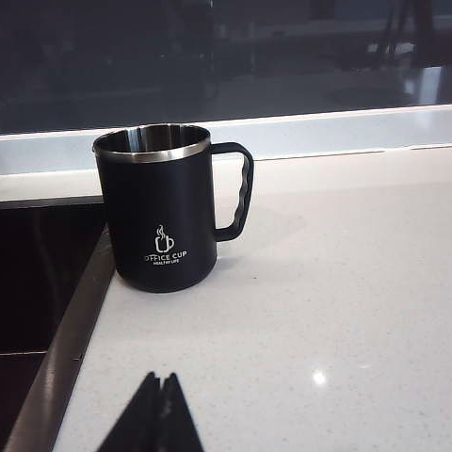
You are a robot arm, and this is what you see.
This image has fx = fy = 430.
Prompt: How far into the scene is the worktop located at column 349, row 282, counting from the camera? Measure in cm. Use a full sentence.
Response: Measured from the camera, the worktop located at column 349, row 282 is 32.0 cm away.

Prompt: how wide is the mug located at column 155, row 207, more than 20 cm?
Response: no

